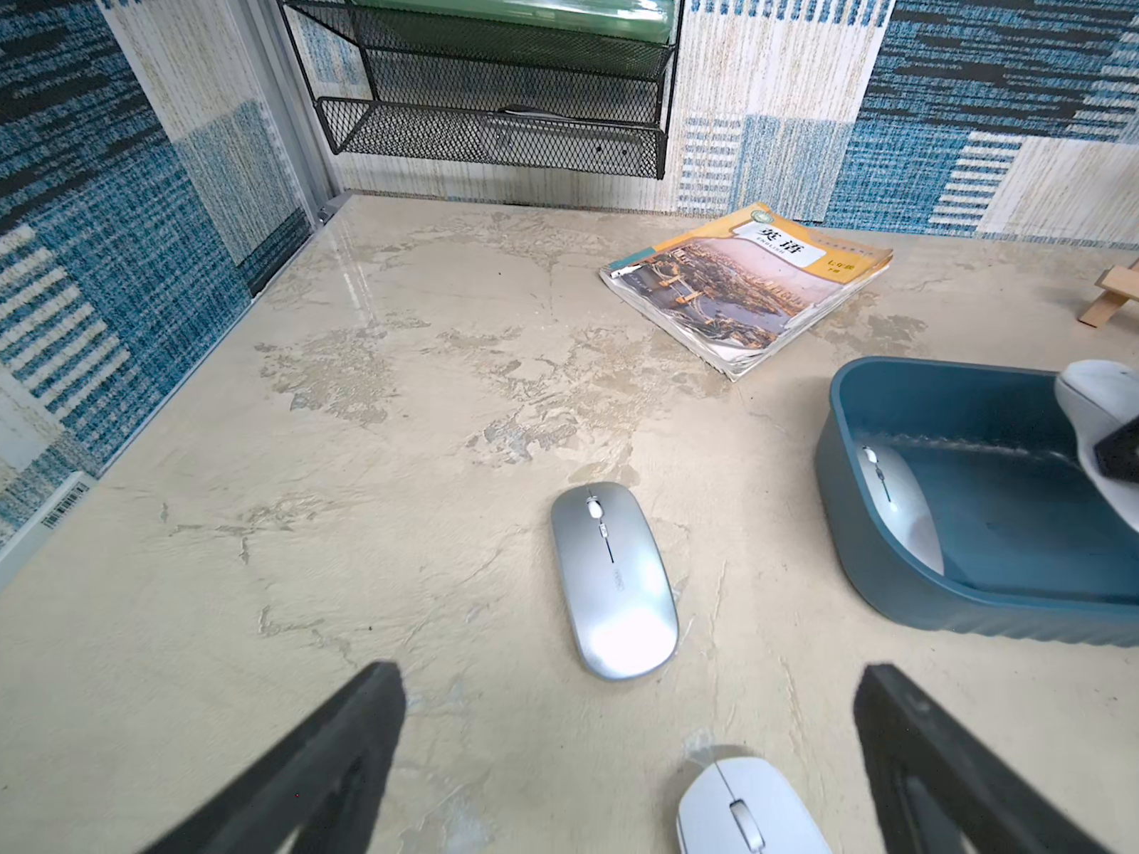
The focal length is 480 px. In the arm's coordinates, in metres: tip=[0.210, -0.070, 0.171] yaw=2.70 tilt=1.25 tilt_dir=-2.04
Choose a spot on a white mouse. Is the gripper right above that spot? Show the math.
White mouse: at (740, 810)
Going straight down, the gripper lands at: (604, 812)
Gap right in the image ≈ 0.055 m
Gap up in the image ≈ -0.002 m
Image right, in the arm's axes = (cos(yaw), sin(yaw)) = (cos(2.70), sin(2.70)) = (-0.904, 0.427)
Image up, in the arm's axes = (-sin(yaw), cos(yaw)) = (-0.427, -0.904)
Move = gap right * image right + gap up * image up = 0.055 * (-0.904, 0.427) + (-0.002) * (-0.427, -0.904) = (-0.049, 0.025) m
Goal = tip + move = (0.210, -0.070) + (-0.049, 0.025) = (0.161, -0.045) m
Distance to move = sqrt((-0.049)^2 + 0.025^2) = 0.055 m
Lined up (within 0.02 m)? 0.055 >= 0.02, so no
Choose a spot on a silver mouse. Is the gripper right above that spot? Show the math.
Silver mouse: at (617, 591)
Going straight down, the gripper lands at: (604, 812)
Gap right in the image ≈ 0.003 m
Gap up in the image ≈ 0.083 m
Image right, in the arm's axes = (cos(yaw), sin(yaw)) = (cos(2.70), sin(2.70)) = (-0.904, 0.427)
Image up, in the arm's axes = (-sin(yaw), cos(yaw)) = (-0.427, -0.904)
Move = gap right * image right + gap up * image up = 0.003 * (-0.904, 0.427) + 0.083 * (-0.427, -0.904) = (-0.038, -0.074) m
Goal = tip + move = (0.210, -0.070) + (-0.038, -0.074) = (0.172, -0.144) m
Distance to move = sqrt((-0.038)^2 + (-0.074)^2) = 0.083 m
Lined up (within 0.02 m)? 0.083 >= 0.02, so no
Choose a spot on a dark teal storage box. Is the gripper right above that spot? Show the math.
Dark teal storage box: at (1053, 573)
Going straight down, the gripper lands at: (604, 812)
Gap right in the image ≈ 0.272 m
Gap up in the image ≈ 0.110 m
Image right, in the arm's axes = (cos(yaw), sin(yaw)) = (cos(2.70), sin(2.70)) = (-0.904, 0.427)
Image up, in the arm's axes = (-sin(yaw), cos(yaw)) = (-0.427, -0.904)
Move = gap right * image right + gap up * image up = 0.272 * (-0.904, 0.427) + 0.110 * (-0.427, -0.904) = (-0.293, 0.017) m
Goal = tip + move = (0.210, -0.070) + (-0.293, 0.017) = (-0.083, -0.053) m
Distance to move = sqrt((-0.293)^2 + 0.017^2) = 0.293 m
Lined up (within 0.02 m)? 0.293 >= 0.02, so no
